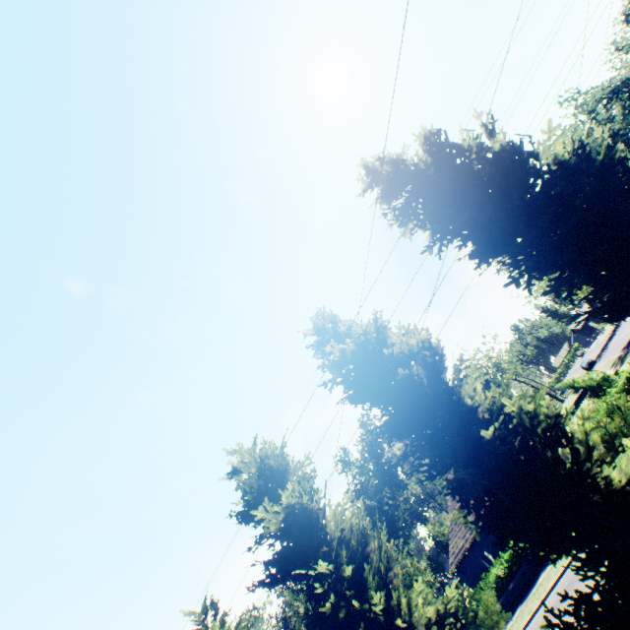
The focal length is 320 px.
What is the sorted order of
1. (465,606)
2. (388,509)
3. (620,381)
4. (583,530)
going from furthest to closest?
1. (388,509)
2. (620,381)
3. (465,606)
4. (583,530)

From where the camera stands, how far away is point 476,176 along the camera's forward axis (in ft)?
24.8

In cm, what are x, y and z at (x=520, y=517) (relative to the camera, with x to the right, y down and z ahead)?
(391, 386, 600)

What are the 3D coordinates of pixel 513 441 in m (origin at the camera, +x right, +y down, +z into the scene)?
(4.23, 2.70, 6.71)

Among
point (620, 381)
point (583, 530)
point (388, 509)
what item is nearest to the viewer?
point (583, 530)

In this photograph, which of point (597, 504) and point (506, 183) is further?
point (506, 183)

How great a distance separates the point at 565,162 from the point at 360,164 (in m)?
5.42

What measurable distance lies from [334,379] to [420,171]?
6.41 metres

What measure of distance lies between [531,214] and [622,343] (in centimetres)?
4908

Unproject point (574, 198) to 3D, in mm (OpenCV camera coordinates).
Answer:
(5590, -2514, 6789)

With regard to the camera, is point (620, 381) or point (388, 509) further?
point (388, 509)

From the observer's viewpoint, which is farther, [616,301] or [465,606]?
[465,606]

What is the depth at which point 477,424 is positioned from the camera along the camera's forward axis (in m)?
7.82

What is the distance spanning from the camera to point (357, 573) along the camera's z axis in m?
8.00

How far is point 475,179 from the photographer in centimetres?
762

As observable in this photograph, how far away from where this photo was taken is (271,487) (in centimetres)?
1041

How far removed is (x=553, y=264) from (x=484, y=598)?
813 cm

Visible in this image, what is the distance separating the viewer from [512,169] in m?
7.79

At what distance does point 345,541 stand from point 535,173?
36.6 feet

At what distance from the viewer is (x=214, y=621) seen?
1104cm

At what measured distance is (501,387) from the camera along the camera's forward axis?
7195 mm

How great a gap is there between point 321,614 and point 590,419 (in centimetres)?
791

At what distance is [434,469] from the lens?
26.4 ft
